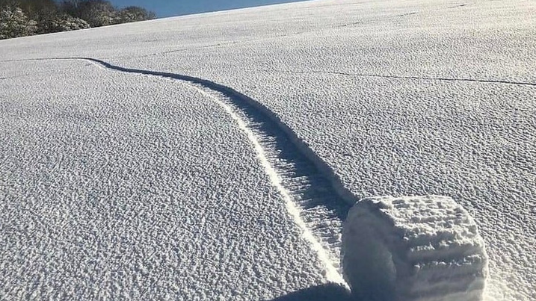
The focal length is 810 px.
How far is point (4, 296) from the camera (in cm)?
303.6
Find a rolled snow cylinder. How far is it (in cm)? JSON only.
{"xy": [413, 258], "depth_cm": 255.7}
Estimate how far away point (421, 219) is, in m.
2.646
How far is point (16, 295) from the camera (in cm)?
303.3
